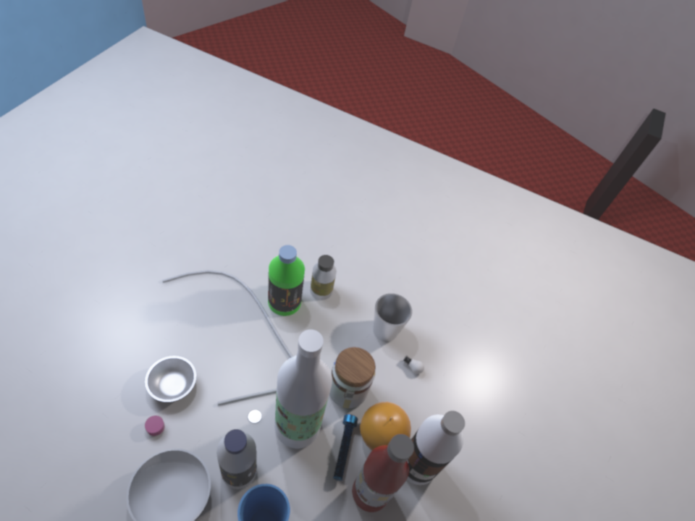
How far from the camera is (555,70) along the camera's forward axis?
285.4cm

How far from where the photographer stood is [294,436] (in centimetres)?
80.9

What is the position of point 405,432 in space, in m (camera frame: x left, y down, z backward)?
(-0.091, 0.270, -0.827)

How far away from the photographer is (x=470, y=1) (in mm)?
3021

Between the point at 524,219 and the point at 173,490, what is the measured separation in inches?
36.25

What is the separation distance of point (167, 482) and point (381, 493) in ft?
1.078

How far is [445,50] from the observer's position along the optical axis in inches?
130.04

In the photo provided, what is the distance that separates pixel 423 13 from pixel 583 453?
9.636ft

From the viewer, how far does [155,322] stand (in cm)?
95.4

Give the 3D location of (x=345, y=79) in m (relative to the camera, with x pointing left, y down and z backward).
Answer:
(0.010, -1.031, -3.006)

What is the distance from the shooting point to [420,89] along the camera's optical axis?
9.995 feet

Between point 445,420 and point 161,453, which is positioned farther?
point 161,453

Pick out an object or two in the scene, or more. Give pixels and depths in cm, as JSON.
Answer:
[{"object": "bowl", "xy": [169, 487], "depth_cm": 79.2}, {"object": "bolt", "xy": [344, 446], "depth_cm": 84.8}]

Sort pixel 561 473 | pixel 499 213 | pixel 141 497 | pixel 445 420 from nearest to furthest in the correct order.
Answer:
pixel 445 420
pixel 141 497
pixel 561 473
pixel 499 213

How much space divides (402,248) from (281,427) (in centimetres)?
48.5

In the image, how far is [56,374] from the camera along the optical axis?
2.870ft

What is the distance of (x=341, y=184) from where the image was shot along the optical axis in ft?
4.015

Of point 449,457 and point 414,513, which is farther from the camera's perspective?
point 414,513
